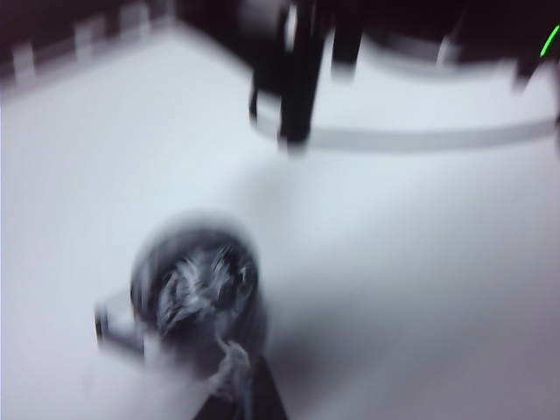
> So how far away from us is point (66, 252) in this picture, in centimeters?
34.7
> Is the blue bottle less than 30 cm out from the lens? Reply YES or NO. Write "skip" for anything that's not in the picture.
skip
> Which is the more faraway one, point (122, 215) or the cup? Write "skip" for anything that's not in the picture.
point (122, 215)
